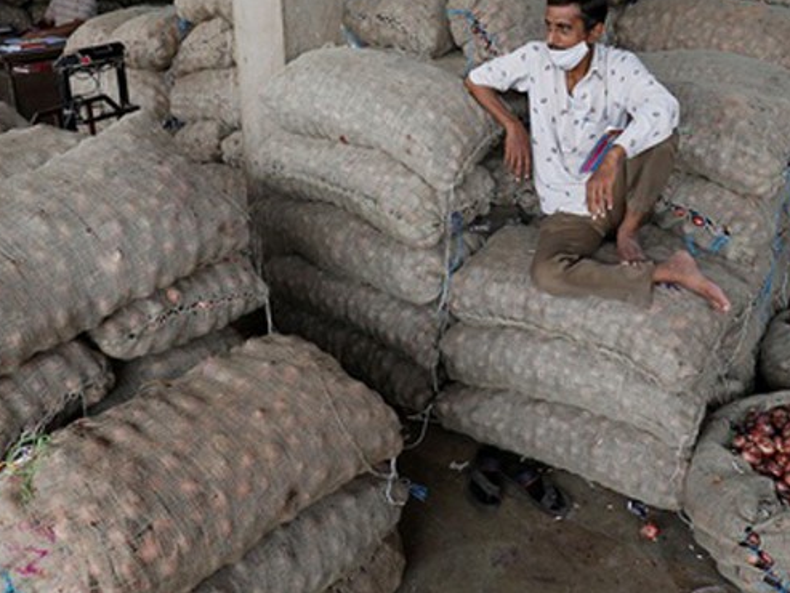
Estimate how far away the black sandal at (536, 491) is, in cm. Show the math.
Opposite edges: (515, 460), (569, 512)
True size ≈ 25.9 cm
Apparent size = sqrt((569 - 515)^2 + (512 - 460)^2) = 75 px
Focal length ≈ 780 px
Depth = focal length * true size / apparent size = 780 * 25.9 / 75 = 269.4 cm
